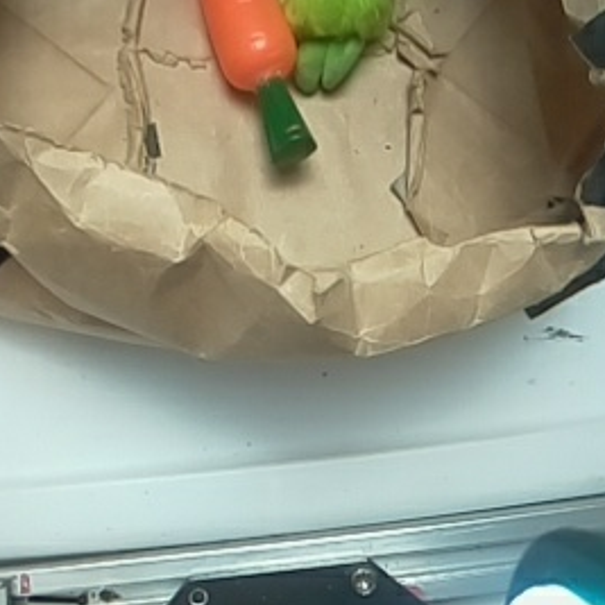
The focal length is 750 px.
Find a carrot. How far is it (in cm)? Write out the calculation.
Position in the image: (250, 39)
Opposite edges: (209, 34), (279, 6)
Apparent span = √((279 − 209)² + (34 − 6)²) = 75 px
True span ≈ 2.8 cm
Distance from the camera = focal length × true span / apparent span = 750 × 2.8 / 75 = 28.0 cm
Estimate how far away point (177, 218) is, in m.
0.184
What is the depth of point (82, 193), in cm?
18.5
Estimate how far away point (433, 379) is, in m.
0.281
